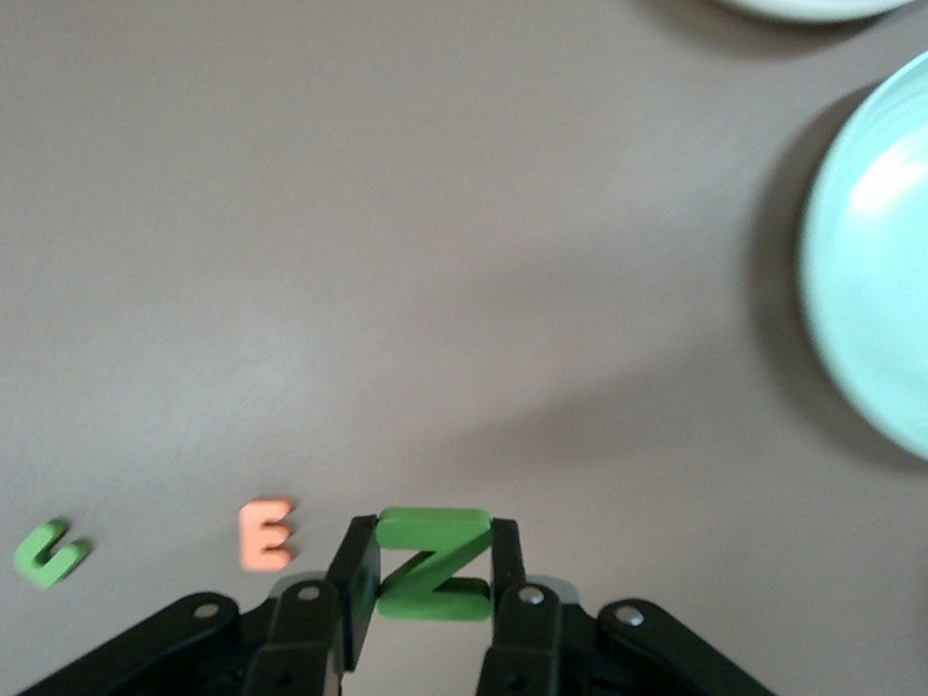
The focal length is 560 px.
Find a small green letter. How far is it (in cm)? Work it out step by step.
Position in the image: (35, 554)
Edges: (30, 533), (69, 572)
Apparent size = √((69 − 30)² + (572 − 533)²) = 55 px
Actual size ≈ 2.5 cm
Depth = focal length × actual size / apparent size = 560 × 2.5 / 55 = 25.5 cm
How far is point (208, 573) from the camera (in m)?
0.265
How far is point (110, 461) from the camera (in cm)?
26.1
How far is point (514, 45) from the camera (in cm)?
26.0
